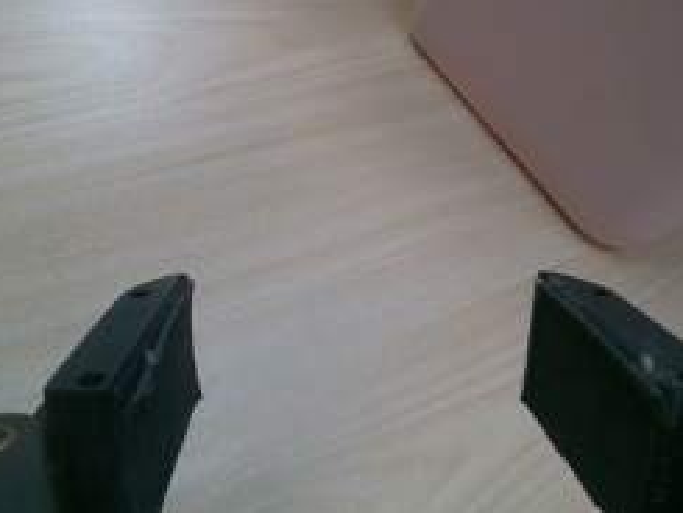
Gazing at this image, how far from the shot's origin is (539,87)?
0.764 ft

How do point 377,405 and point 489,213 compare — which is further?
point 489,213

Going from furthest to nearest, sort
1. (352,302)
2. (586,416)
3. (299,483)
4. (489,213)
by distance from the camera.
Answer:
1. (489,213)
2. (352,302)
3. (299,483)
4. (586,416)

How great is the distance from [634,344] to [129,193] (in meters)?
0.155

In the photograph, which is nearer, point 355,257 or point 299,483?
point 299,483

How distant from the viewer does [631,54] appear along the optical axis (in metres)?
0.203

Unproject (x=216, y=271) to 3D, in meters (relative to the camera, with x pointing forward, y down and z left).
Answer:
(0.182, 0.005, 0.038)

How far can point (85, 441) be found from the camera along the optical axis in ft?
0.217

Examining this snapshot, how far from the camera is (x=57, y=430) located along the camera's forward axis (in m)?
0.066

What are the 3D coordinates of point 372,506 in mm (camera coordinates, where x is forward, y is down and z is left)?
(157, 65, -8)

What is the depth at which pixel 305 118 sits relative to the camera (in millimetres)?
232

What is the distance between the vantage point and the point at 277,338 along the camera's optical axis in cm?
17.6

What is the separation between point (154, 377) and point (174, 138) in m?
0.144

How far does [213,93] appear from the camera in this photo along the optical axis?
22.5 cm

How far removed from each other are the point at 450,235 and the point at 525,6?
0.289 ft

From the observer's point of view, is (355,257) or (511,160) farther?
(511,160)

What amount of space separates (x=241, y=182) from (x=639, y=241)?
5.77 inches

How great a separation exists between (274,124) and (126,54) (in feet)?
0.200

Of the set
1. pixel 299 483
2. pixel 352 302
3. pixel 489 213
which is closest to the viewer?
pixel 299 483

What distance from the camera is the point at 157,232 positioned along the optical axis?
0.602 feet

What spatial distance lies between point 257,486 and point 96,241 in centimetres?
8.5

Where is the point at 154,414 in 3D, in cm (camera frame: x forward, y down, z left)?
(7.9, 2.1, 2.5)

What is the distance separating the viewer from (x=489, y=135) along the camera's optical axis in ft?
0.856
